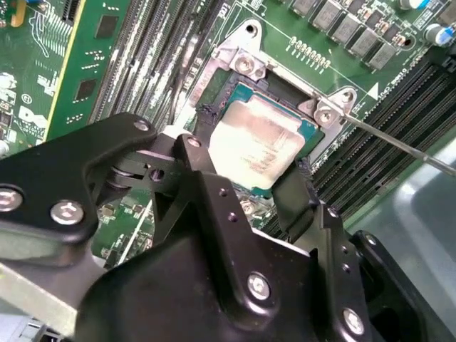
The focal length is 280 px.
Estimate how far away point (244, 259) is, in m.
0.067
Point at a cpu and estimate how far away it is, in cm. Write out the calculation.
Position in the image: (256, 146)
Endpoints: (238, 184), (281, 104)
Apparent span = √((281 - 238)² + (184 - 104)²) = 91 px
Physical span ≈ 4.5 cm
Depth = focal length × physical span / apparent span = 280 × 4.5 / 91 = 13.8 cm
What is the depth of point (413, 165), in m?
0.156
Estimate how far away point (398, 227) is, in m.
0.154
